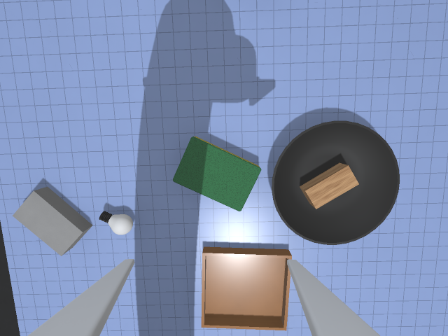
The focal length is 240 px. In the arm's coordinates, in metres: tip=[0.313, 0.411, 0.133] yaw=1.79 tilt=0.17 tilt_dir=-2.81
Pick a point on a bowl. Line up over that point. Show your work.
Bowl: at (351, 205)
Spot straight below the gripper: (219, 190)
Gap right in the image ≈ 0.187 m
Gap up in the image ≈ -0.025 m
Image right, in the arm's axes = (cos(yaw), sin(yaw)) = (cos(1.79), sin(1.79)) = (-0.217, 0.976)
Image up, in the arm's axes = (-sin(yaw), cos(yaw)) = (-0.976, -0.217)
Move = gap right · image right + gap up · image up = 0.187 · (-0.217, 0.976) + (-0.025) · (-0.976, -0.217) = (-0.016, 0.188) m
New position = tip + move = (0.313, 0.411) + (-0.016, 0.188) = (0.297, 0.599) m
Length of the move = √((-0.016)² + 0.188²) = 0.189 m
Lined up before moving (within 0.02 m)? 0.189 ≥ 0.02, so no
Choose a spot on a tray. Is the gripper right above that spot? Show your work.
Tray: at (245, 288)
Spot straight below the gripper: (219, 190)
Gap right in the image ≈ 0.038 m
Gap up in the image ≈ -0.160 m
Image right, in the arm's axes = (cos(yaw), sin(yaw)) = (cos(1.79), sin(1.79)) = (-0.217, 0.976)
Image up, in the arm's axes = (-sin(yaw), cos(yaw)) = (-0.976, -0.217)
Move = gap right · image right + gap up · image up = 0.038 · (-0.217, 0.976) + (-0.160) · (-0.976, -0.217) = (0.148, 0.072) m
New position = tip + move = (0.313, 0.411) + (0.148, 0.072) = (0.461, 0.483) m
Length of the move = √(0.148² + 0.072²) = 0.165 m
Lined up (within 0.02 m)? 0.165 ≥ 0.02, so no
